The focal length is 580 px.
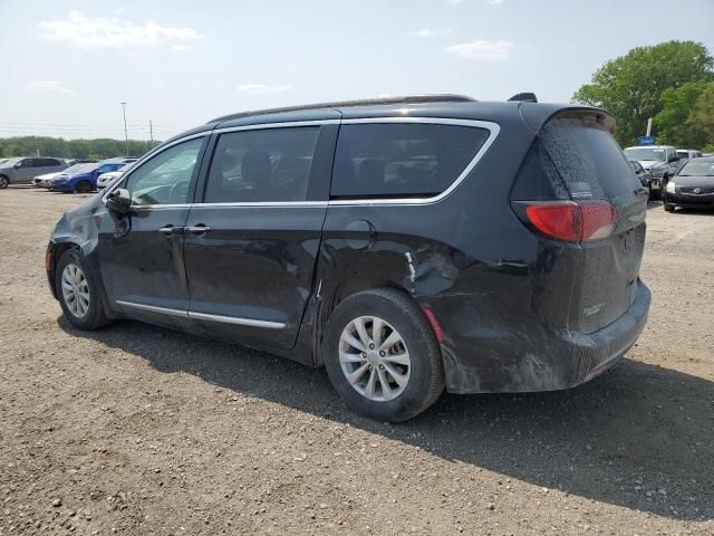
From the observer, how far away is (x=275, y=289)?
3.79m

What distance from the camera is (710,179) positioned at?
14.8 meters

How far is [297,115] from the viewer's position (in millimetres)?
3928

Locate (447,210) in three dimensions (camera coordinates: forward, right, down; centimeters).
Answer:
(309, 49, -31)

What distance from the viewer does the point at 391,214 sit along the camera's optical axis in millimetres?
3270

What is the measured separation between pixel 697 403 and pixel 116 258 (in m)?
4.37

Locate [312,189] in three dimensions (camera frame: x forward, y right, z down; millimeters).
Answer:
(3666, -280, -499)

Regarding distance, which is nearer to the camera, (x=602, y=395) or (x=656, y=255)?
(x=602, y=395)

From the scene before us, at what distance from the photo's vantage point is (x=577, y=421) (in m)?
3.43

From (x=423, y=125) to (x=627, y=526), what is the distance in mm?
2245

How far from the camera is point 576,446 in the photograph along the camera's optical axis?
125 inches

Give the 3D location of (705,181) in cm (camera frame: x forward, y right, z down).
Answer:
(1476, 891, -221)

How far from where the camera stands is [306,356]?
374 cm

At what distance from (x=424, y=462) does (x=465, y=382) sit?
475 millimetres

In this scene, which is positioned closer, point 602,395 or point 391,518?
point 391,518

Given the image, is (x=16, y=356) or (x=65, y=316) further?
(x=65, y=316)

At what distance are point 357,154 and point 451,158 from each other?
2.09 ft

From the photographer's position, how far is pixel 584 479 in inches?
113

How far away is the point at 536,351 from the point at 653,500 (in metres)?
0.85

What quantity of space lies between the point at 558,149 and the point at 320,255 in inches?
58.3

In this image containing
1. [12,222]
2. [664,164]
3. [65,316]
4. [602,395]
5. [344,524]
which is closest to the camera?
[344,524]

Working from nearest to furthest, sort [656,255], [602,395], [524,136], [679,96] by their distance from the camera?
1. [524,136]
2. [602,395]
3. [656,255]
4. [679,96]

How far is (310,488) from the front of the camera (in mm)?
2811
